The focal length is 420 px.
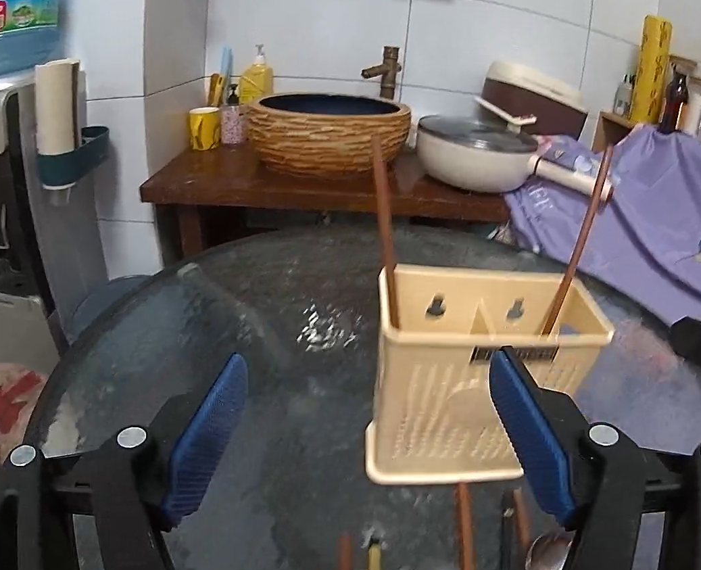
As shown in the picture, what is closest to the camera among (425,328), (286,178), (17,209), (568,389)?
(568,389)

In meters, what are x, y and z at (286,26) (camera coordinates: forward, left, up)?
(1.007, 0.191, 0.728)

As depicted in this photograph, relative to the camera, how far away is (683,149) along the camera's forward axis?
0.77 metres

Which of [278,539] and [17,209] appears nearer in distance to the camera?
[278,539]

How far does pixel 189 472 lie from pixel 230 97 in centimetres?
110.3

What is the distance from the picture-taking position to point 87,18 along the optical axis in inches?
24.68

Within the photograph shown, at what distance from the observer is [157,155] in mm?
859

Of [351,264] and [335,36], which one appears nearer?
[351,264]

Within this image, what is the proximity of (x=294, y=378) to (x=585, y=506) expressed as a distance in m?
0.35

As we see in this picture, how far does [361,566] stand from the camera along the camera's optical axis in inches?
9.39

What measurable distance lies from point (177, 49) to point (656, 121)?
4.530 ft

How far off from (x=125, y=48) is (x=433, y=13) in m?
0.84

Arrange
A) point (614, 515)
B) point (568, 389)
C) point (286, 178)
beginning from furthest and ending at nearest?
point (286, 178), point (568, 389), point (614, 515)

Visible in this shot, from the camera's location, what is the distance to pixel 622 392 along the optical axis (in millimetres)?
379

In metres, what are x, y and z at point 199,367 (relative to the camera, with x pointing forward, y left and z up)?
(0.391, 0.150, -0.084)

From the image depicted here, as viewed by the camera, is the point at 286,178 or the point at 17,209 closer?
the point at 17,209

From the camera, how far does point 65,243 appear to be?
75.2cm

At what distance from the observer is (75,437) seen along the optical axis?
0.959 ft

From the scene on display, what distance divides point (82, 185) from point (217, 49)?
572 millimetres

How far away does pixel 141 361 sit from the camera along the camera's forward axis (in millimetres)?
386

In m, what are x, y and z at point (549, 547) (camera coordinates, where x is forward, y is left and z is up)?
(0.224, -0.134, -0.188)

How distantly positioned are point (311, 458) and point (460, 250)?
0.43 metres

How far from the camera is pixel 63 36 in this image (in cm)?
64.0
